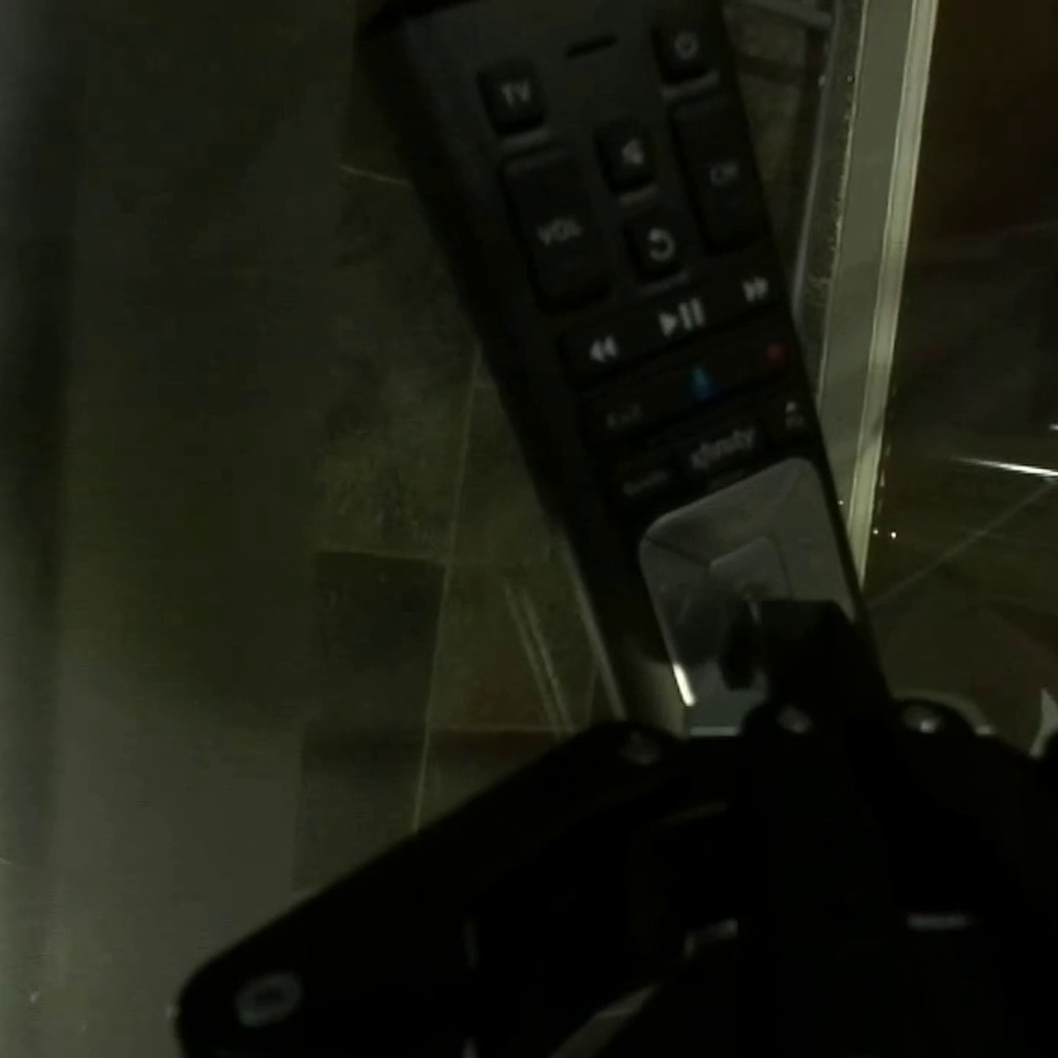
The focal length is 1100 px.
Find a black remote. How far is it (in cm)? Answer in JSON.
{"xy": [556, 99], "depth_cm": 14.7}
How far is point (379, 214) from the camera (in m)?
0.172
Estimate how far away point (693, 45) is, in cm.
15.3
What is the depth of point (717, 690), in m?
0.172
